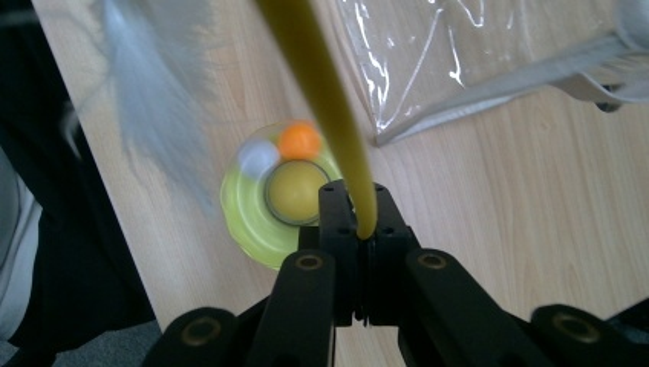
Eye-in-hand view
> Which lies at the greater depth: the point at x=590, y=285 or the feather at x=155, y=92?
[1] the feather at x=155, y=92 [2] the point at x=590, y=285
[2]
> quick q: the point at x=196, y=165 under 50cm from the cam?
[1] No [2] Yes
[2]
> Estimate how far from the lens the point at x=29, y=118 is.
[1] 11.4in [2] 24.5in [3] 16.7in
[1]
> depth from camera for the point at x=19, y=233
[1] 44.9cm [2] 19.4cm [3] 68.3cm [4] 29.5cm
[4]
